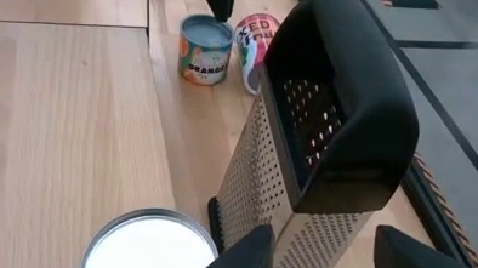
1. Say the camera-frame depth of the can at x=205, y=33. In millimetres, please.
~455 millimetres.
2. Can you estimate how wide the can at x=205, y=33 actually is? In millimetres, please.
~57 millimetres.
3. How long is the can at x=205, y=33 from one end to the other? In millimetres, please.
~80 millimetres.
